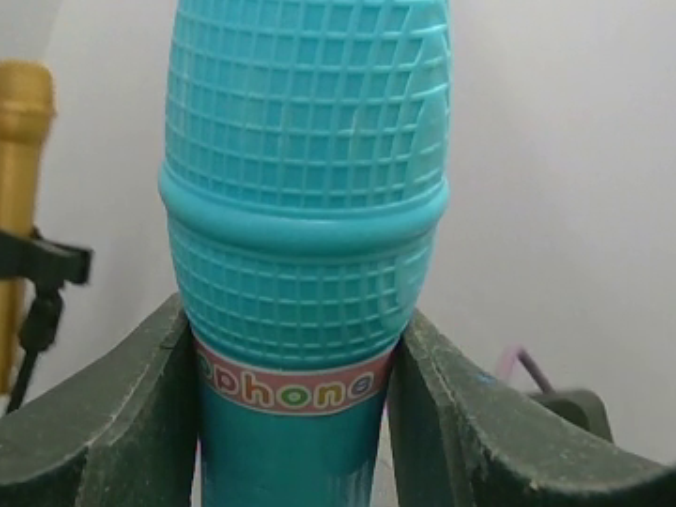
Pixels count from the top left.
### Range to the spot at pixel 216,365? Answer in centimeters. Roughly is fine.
About 12 cm.

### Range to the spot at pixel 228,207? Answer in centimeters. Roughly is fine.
10 cm from the camera.

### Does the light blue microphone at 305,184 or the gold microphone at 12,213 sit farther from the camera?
The gold microphone, I'd say.

